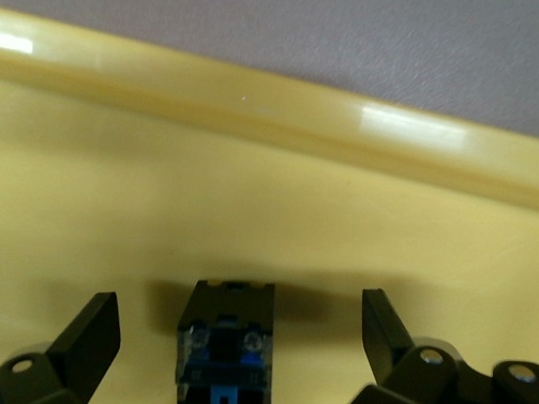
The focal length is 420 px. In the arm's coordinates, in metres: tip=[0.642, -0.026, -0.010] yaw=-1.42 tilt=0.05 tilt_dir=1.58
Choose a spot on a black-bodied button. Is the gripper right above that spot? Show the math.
Black-bodied button: pixel (225, 338)
Where the gripper would land: (240, 299)
Error right in the picture ≈ 0.000 m
Error up in the picture ≈ 0.006 m (measured in the arm's xy plane; from this camera angle, the point appears below the landing spot)
Picture right, in the arm's axes = (cos(yaw), sin(yaw)) = (cos(-1.42), sin(-1.42)) = (0.150, -0.989)
Picture up, in the arm's axes = (-sin(yaw), cos(yaw)) = (0.989, 0.150)
Move = error right * picture right + error up * picture up = 0.000 * (0.150, -0.989) + 0.006 * (0.989, 0.150) = (0.006, 0.001) m
New position = tip + move = (0.642, -0.026) + (0.006, 0.001) = (0.648, -0.025) m
Distance to move = sqrt(0.006^2 + 0.001^2) = 0.006 m
Lined up (within 0.02 m)? 0.006 < 0.02, so yes
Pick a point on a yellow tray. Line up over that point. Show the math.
Yellow tray: pixel (244, 110)
Where the gripper would land: (240, 299)
Error right in the picture ≈ 0.007 m
Error up in the picture ≈ 0.075 m
Picture right, in the arm's axes = (cos(yaw), sin(yaw)) = (cos(-1.42), sin(-1.42)) = (0.150, -0.989)
Picture up, in the arm's axes = (-sin(yaw), cos(yaw)) = (0.989, 0.150)
Move = error right * picture right + error up * picture up = 0.007 * (0.150, -0.989) + 0.075 * (0.989, 0.150) = (0.075, 0.004) m
New position = tip + move = (0.642, -0.026) + (0.075, 0.004) = (0.717, -0.022) m
Distance to move = sqrt(0.075^2 + 0.004^2) = 0.075 m
Lined up before moving (within 0.02 m)? 0.075 >= 0.02, so no
